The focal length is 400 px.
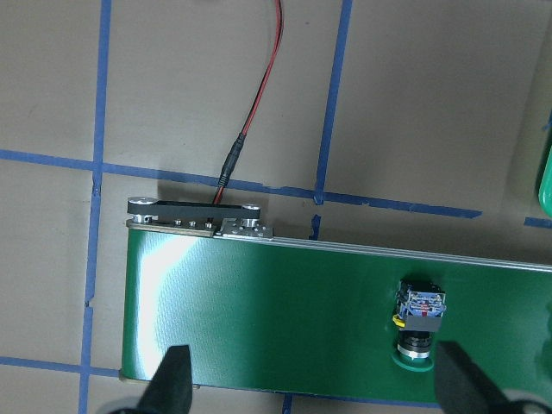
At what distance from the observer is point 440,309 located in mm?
370

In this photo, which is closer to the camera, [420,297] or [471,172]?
[420,297]

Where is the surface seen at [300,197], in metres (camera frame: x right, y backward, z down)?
(0.024, -0.439, -0.012)

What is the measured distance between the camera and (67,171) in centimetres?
42.6

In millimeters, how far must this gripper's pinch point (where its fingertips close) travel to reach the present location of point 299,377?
260

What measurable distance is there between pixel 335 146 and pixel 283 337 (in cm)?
20.5

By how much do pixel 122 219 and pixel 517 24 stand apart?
0.47 m

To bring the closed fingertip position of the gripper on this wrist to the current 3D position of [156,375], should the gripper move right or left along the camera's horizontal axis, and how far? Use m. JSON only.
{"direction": "left", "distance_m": 0.050}

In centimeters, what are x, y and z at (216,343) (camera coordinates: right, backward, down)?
(-6.0, -38.8, 13.1)

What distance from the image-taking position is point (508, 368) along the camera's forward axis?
0.40 metres

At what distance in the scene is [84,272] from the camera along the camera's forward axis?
44.5cm

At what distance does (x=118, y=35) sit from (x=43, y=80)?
91 mm

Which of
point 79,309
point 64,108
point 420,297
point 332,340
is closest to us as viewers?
point 420,297

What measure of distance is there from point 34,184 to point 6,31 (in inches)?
6.13

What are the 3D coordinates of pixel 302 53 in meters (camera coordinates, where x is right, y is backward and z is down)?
(0.025, -0.414, -0.161)

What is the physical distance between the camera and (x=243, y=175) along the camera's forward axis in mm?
433

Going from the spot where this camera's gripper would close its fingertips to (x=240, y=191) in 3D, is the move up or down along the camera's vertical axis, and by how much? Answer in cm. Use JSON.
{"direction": "up", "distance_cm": 7.7}

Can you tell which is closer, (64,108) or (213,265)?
(213,265)

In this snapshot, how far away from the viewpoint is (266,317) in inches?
15.16

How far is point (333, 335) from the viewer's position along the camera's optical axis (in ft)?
1.28

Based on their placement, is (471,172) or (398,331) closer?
(398,331)

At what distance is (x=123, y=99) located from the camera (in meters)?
0.42

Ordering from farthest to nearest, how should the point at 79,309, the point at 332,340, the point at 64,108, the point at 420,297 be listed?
the point at 79,309 > the point at 64,108 > the point at 332,340 > the point at 420,297

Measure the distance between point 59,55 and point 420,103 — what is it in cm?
37.8

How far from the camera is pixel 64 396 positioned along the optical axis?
1.542 feet

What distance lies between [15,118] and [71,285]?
0.19 m

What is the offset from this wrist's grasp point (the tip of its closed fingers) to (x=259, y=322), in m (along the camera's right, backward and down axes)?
(-0.031, -0.225, 0.052)
